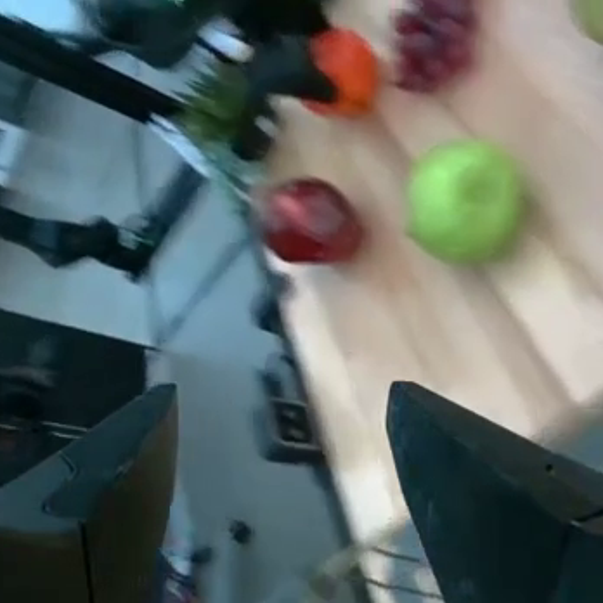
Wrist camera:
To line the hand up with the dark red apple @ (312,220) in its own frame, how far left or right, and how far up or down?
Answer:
58 mm right, then 37 mm down
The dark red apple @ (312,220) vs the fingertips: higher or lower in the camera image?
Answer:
Higher
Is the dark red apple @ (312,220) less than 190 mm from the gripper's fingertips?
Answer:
No
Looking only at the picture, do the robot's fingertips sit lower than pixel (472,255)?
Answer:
Yes
